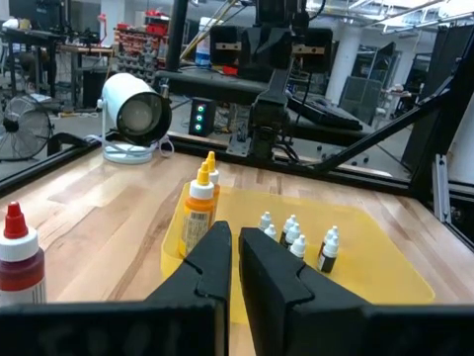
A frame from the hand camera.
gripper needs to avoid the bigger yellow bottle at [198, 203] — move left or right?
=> Right.
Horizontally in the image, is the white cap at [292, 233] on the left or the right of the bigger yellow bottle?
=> Right.
